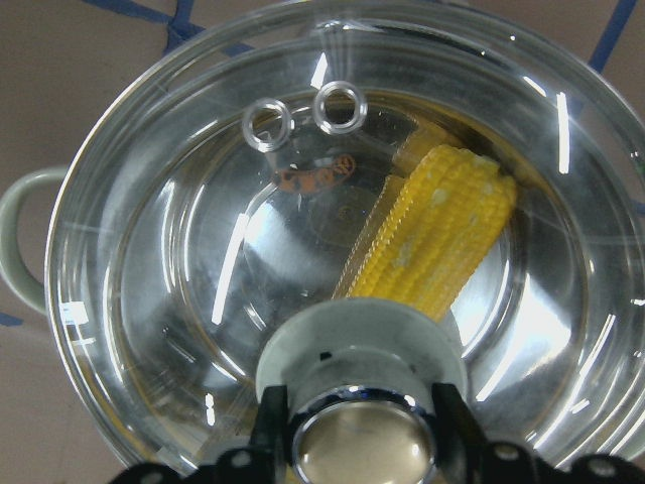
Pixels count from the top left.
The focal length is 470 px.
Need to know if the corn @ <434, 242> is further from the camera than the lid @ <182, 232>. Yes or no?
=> no
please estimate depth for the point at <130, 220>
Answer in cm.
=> roughly 20.2 cm
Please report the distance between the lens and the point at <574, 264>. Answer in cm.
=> roughly 21.3 cm
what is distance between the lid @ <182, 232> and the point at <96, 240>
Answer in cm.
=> roughly 6.6 cm
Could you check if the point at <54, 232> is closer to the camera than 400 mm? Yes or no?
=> yes
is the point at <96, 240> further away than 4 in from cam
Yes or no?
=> yes
